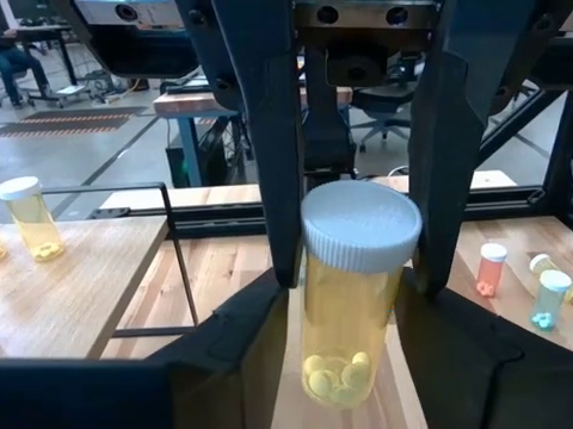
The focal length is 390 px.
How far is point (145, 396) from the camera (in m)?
0.035
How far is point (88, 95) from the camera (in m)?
4.997
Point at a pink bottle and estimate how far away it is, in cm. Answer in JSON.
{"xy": [492, 250], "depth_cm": 42.6}
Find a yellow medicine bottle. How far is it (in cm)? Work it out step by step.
Pixel: (19, 191)
Edges: (14, 179), (54, 258)
Apparent span = √((54 - 14)² + (258 - 179)²) = 89 px
Physical span ≈ 6.5 cm
Distance = focal length × physical span / apparent span = 390 × 6.5 / 89 = 28.5 cm
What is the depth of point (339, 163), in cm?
54.8
